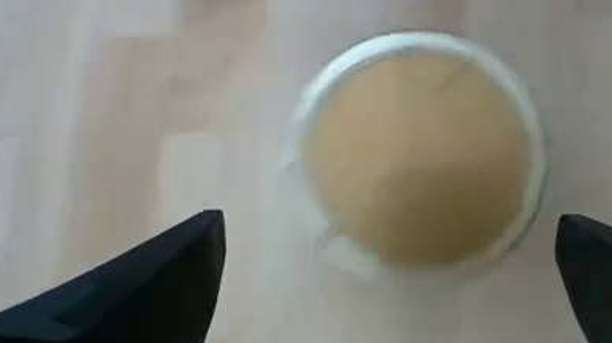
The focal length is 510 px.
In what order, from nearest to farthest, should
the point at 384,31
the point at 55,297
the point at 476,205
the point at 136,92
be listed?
the point at 55,297 → the point at 476,205 → the point at 384,31 → the point at 136,92

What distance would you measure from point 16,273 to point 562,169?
0.836 feet

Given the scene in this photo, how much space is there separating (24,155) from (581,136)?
0.853 ft

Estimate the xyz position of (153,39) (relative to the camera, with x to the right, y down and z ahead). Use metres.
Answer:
(-0.074, -0.065, 0.249)

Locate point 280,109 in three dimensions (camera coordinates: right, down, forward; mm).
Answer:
(-11, -28, 231)

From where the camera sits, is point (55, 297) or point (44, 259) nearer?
point (55, 297)

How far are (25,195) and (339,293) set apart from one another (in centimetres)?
16.2

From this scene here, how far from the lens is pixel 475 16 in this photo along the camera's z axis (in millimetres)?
216

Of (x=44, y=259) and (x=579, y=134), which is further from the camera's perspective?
(x=44, y=259)

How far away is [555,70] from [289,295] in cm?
14.9

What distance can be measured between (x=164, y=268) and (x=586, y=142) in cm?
18.5

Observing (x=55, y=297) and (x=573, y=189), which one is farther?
(x=573, y=189)

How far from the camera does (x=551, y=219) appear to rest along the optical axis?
0.661 feet

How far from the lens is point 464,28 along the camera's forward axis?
0.710ft

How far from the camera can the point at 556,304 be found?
0.20 metres

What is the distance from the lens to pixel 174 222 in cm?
23.7

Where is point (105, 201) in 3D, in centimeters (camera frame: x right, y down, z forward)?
(-9.5, 1.4, 24.5)

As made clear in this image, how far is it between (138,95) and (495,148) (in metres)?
0.19

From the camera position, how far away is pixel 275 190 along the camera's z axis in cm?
22.8

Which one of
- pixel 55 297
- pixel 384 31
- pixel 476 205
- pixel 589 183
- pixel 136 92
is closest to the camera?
pixel 55 297

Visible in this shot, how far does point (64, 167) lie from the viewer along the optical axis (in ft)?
0.83

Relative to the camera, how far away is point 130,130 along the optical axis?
246 mm

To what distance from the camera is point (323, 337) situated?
8.54 inches
